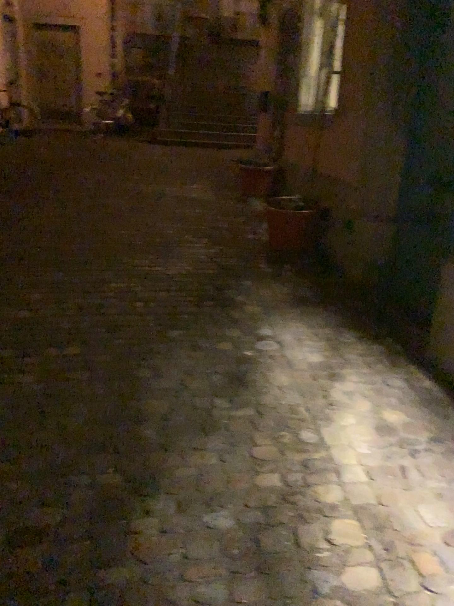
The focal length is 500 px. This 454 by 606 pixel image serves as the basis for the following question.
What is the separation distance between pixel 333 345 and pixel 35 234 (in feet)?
9.66

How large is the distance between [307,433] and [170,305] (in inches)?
56.0

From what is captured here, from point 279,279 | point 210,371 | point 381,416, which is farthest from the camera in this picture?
point 279,279

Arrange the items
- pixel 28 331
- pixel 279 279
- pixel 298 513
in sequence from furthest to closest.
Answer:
pixel 279 279, pixel 28 331, pixel 298 513

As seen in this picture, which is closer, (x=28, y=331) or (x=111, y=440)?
(x=111, y=440)

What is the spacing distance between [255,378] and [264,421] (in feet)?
1.09

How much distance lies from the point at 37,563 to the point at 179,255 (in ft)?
9.26

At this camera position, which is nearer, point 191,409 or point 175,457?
point 175,457

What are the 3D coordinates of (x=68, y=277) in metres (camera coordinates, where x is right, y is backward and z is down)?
(-1.12, -3.58, -0.14)

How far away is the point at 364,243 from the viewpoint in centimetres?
356

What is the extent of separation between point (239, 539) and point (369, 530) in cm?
42

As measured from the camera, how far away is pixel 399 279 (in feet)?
10.6

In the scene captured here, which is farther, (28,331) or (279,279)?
(279,279)

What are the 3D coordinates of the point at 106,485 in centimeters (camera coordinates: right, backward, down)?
(-42, -178, 67)

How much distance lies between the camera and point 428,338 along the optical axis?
9.27 feet

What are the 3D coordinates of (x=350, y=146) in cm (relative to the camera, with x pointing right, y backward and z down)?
(93, -376, -112)

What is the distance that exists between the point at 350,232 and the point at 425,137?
0.87 m

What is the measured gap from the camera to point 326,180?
4.22 metres

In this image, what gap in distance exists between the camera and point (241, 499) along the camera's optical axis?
1.73 m

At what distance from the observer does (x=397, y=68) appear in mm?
3242

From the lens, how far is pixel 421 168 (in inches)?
124

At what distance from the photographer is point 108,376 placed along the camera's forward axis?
7.94 ft

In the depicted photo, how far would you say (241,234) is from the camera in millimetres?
4676
